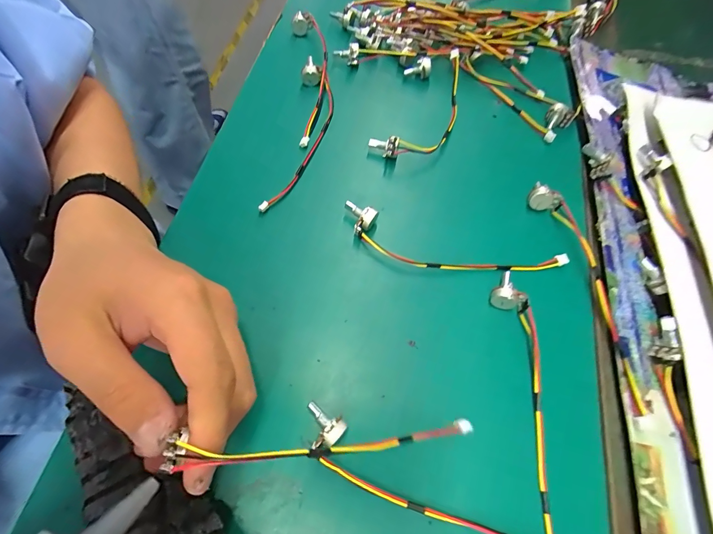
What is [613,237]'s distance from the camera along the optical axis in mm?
255

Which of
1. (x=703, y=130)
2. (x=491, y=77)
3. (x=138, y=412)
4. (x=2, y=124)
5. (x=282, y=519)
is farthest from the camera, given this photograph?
(x=491, y=77)

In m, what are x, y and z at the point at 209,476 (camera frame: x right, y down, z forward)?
(-0.059, 0.085, 0.143)

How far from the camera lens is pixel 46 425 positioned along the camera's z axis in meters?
0.243

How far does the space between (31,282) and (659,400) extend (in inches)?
15.31

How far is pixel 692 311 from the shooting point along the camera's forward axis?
212mm

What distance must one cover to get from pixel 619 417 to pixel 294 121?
0.338 metres

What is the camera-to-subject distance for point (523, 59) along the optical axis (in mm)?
344

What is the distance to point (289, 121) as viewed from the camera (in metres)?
0.343

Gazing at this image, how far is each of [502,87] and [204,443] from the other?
35.9 centimetres

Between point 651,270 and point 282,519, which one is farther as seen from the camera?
point 651,270

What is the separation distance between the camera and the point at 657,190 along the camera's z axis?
25.5 centimetres

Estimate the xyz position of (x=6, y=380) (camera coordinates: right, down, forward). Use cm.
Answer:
(-21.7, 7.0, 22.1)

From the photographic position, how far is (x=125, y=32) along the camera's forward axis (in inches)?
27.51

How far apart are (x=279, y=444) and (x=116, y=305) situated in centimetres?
11.3

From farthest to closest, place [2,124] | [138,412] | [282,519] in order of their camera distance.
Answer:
1. [2,124]
2. [282,519]
3. [138,412]

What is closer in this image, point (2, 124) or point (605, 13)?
point (2, 124)

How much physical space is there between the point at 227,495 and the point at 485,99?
361 millimetres

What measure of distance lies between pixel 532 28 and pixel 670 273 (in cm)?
26.3

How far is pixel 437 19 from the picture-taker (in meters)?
0.332

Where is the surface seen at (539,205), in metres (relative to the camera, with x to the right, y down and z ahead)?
(0.138, -0.046, 0.268)

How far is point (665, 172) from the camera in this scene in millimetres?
256

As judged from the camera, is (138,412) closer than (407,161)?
Yes
